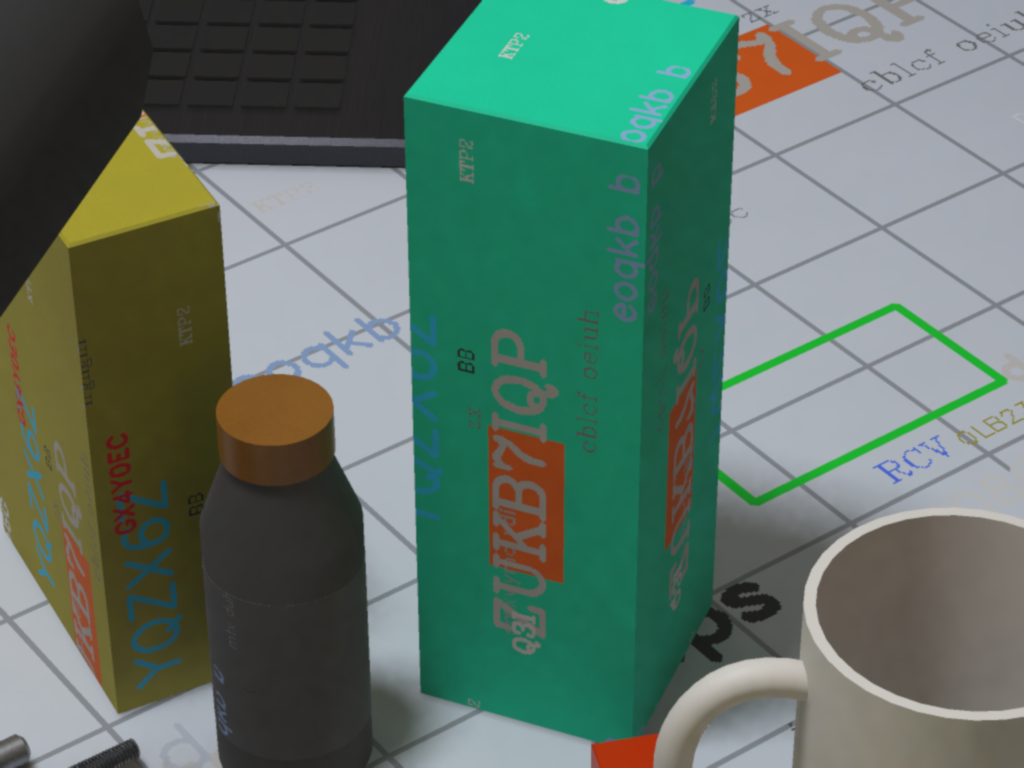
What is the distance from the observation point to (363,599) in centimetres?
83.6

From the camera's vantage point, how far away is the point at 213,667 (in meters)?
0.847

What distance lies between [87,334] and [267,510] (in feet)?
0.211

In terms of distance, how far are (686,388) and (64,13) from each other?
260mm

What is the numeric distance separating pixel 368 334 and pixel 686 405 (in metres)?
0.211

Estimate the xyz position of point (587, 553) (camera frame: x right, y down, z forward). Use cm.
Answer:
(2.0, 4.5, 83.6)

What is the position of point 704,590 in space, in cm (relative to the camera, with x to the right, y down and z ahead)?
(5.5, 5.9, 90.8)

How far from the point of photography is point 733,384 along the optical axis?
3.303 ft

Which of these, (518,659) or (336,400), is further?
(336,400)

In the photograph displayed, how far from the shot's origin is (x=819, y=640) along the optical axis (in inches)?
30.08

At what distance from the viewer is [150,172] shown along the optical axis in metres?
0.815

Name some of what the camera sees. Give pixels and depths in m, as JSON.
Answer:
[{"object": "bottle", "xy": [285, 584], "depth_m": 0.812}]

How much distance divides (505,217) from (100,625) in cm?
18.1

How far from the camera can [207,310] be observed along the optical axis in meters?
0.821

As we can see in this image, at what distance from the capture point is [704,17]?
0.800m

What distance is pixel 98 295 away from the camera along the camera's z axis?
2.629ft

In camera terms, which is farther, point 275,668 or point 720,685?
point 275,668

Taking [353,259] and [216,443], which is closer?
[216,443]
